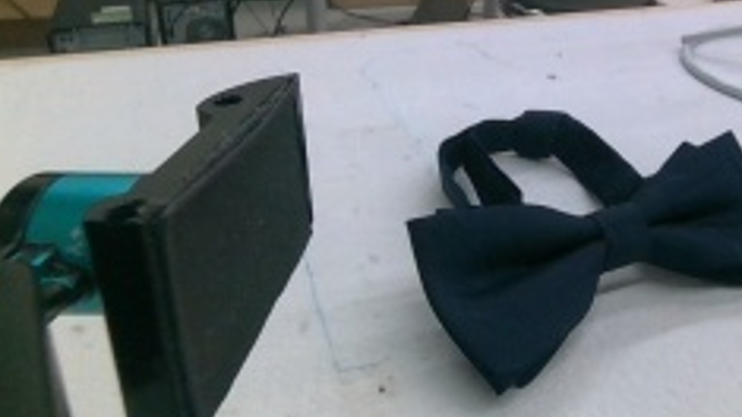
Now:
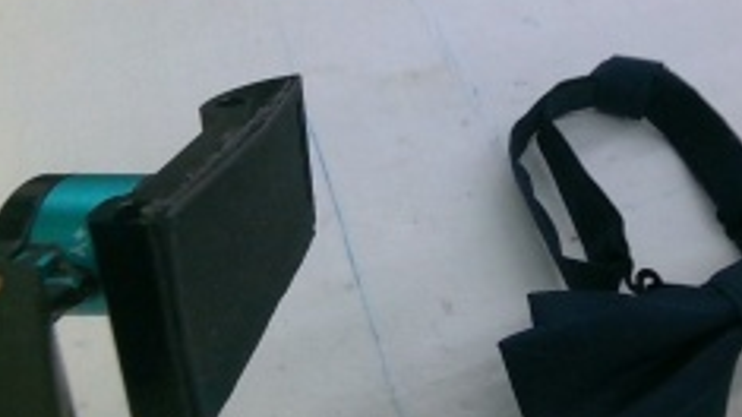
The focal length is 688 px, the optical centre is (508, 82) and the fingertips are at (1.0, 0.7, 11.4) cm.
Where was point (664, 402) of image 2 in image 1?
[539, 286]
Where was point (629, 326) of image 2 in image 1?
[514, 222]
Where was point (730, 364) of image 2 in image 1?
[597, 272]
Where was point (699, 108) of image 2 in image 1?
[594, 142]
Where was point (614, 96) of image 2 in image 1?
[528, 136]
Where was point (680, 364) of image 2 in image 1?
[553, 261]
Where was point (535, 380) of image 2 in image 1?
[434, 252]
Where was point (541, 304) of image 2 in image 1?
[446, 210]
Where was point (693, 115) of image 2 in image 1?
[589, 147]
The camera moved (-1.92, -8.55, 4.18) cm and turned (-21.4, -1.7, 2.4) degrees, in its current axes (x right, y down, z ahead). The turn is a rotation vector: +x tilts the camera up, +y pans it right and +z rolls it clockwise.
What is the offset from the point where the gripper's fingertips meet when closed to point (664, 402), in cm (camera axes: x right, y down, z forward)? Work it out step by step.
Same point in image 1: (539, 286)
Lens distortion: small
Without the rotation = (539, 286) rotated by (21.4, 1.7, -2.4) degrees = (561, 22)
Parallax in y = 22 - 402 = -380 px
Pixels from centre = 22 - 82 = -60 px
Depth = (focal length * move down - pixels from centre * move ahead) / parallax = (688 * (-8.55) - (-60) * 4.18) / (-380) = (-5882.4 - (-250.8)) / (-380) = -5631.6 / (-380) = 14.8 cm
Right of the camera = (x - centre x) * depth / focal length = (664 - 508) * 14.8 / 688 = 3.4 cm
Down from the camera = (y - centre y) * depth / focal length = (402 - 82) * 14.8 / 688 = 6.9 cm
From the fingertips = (right, down, depth) - fingertips = (3.4, 6.9, 14.8) - (1.0, 0.7, 11.4) = (2.4, 6.2, 3.4) cm
Between the fingers? no
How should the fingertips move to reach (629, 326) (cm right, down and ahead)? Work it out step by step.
Same point in image 1: (514, 222)
Lens distortion: small
Without the rotation = (514, 222) rotated by (21.4, 1.7, -2.4) degrees = (535, -39)
Parallax in y = -39 - 326 = -365 px
Pixels from centre = -39 - 82 = -121 px
Depth = (focal length * move down - pixels from centre * move ahead) / parallax = (688 * (-8.55) - (-121) * 4.18) / (-365) = (-5882.4 - (-505.78)) / (-365) = -5376.62 / (-365) = 14.7 cm
Right of the camera = (x - centre x) * depth / focal length = (629 - 508) * 14.7 / 688 = 2.6 cm
Down from the camera = (y - centre y) * depth / focal length = (326 - 82) * 14.7 / 688 = 5.2 cm
From the fingertips = (right, down, depth) - fingertips = (2.6, 5.2, 14.7) - (1.0, 0.7, 11.4) = (1.6, 4.5, 3.3) cm
Between the fingers? no
